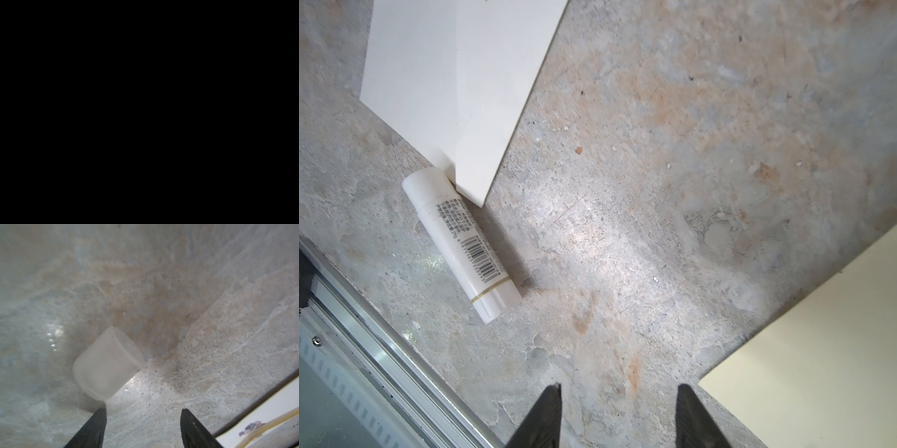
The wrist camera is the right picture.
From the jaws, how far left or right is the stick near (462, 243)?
Left: 8.3cm.

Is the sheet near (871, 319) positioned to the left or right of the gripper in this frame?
Right.

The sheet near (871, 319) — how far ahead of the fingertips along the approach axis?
2.7cm.

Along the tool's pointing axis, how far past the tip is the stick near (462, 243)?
7.9cm.

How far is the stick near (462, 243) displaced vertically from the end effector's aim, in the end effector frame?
Up: 1.8cm.

